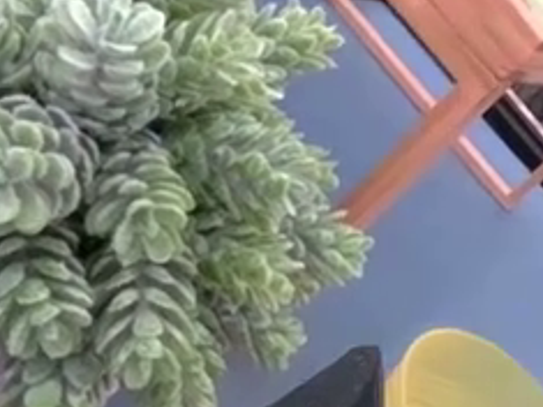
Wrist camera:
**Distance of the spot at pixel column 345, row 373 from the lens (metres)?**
Somewhere near 0.094 metres.

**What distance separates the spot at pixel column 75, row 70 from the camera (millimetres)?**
Maybe 131 millimetres.

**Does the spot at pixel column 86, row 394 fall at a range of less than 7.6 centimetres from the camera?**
no

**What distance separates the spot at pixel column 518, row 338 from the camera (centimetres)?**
Approximately 43.7 centimetres.

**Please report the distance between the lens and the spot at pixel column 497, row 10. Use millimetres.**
Maybe 209 millimetres.

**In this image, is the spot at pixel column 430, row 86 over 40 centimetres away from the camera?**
yes

